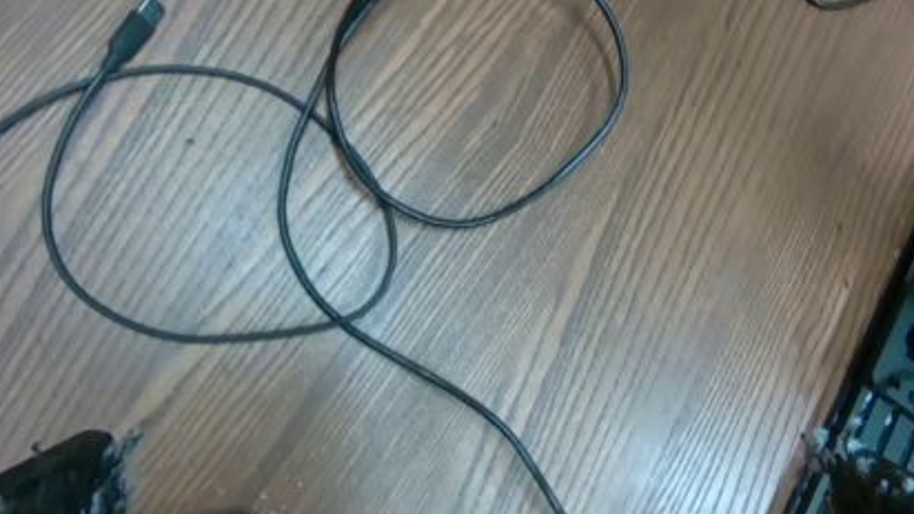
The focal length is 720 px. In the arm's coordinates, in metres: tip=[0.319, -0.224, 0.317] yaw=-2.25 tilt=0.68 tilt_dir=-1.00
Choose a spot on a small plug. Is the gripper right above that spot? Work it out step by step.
Small plug: pixel (138, 25)
Where the gripper would land: (340, 382)
Error right in the image ≈ -0.121 m
Error up in the image ≈ 0.197 m
Image right, in the arm's axes = (cos(yaw), sin(yaw)) = (cos(-2.25), sin(-2.25)) = (-0.628, -0.778)
Image up, in the arm's axes = (-sin(yaw), cos(yaw)) = (0.778, -0.628)
Move = error right × image right + error up × image up = -0.121 × (-0.628, -0.778) + 0.197 × (0.778, -0.628) = (0.229, -0.030) m
Target = tip + move = (0.319, -0.224) + (0.229, -0.030) = (0.548, -0.254) m
Distance to move = √(0.229² + (-0.030)²) = 0.231 m
Lined up (within 0.02 m)? 0.231 ≥ 0.02, so no
